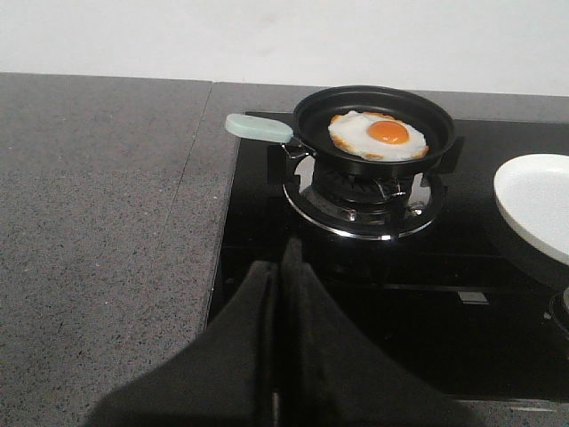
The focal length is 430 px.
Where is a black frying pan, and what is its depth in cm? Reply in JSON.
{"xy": [315, 117], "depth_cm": 48.6}
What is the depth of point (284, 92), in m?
0.692
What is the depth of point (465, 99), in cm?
69.3
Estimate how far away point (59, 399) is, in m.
0.309
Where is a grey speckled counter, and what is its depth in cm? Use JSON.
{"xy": [99, 222], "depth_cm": 44.9}
